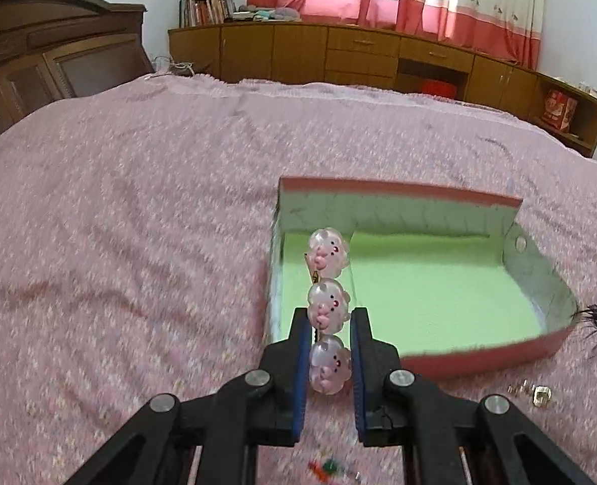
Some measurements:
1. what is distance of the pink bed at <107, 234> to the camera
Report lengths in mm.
321 mm.
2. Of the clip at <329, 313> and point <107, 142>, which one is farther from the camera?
Point <107, 142>.
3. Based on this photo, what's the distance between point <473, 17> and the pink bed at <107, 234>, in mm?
2943 mm.
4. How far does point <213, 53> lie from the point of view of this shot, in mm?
1833 mm.
